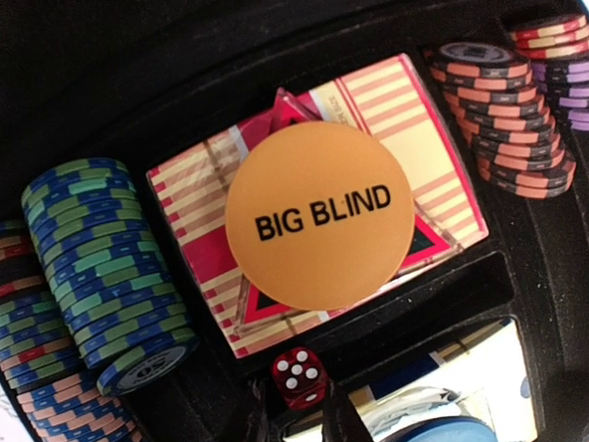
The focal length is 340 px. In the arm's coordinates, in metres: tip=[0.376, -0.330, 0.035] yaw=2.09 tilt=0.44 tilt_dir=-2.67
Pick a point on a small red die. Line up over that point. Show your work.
Small red die: at (300, 376)
Where the gripper would land: (295, 392)
Offset right in the picture ≈ 0.002 m
Offset up in the picture ≈ 0.005 m
Picture right, in the arm's axes = (cos(yaw), sin(yaw)) = (cos(2.09), sin(2.09)) = (-0.496, 0.868)
Picture up, in the arm's axes = (-sin(yaw), cos(yaw)) = (-0.868, -0.496)
Move = offset right · picture right + offset up · picture up = 0.002 · (-0.496, 0.868) + 0.005 · (-0.868, -0.496) = (-0.005, -0.001) m
Target = tip + move = (0.376, -0.330) + (-0.005, -0.001) = (0.371, -0.331) m
Length of the move = √((-0.005)² + (-0.001)²) = 0.005 m
Already lined up (within 0.02 m)? 0.005 < 0.02, so yes
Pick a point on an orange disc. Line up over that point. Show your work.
Orange disc: at (320, 207)
Where the gripper would land: (295, 392)
Offset right in the picture ≈ 0.007 m
Offset up in the picture ≈ 0.056 m
Picture right, in the arm's axes = (cos(yaw), sin(yaw)) = (cos(2.09), sin(2.09)) = (-0.496, 0.868)
Picture up, in the arm's axes = (-sin(yaw), cos(yaw)) = (-0.868, -0.496)
Move = offset right · picture right + offset up · picture up = 0.007 · (-0.496, 0.868) + 0.056 · (-0.868, -0.496) = (-0.052, -0.022) m
Target = tip + move = (0.376, -0.330) + (-0.052, -0.022) = (0.324, -0.352) m
Length of the move = √((-0.052)² + (-0.022)²) = 0.056 m
Already lined up (within 0.02 m)? 0.056 ≥ 0.02, so no
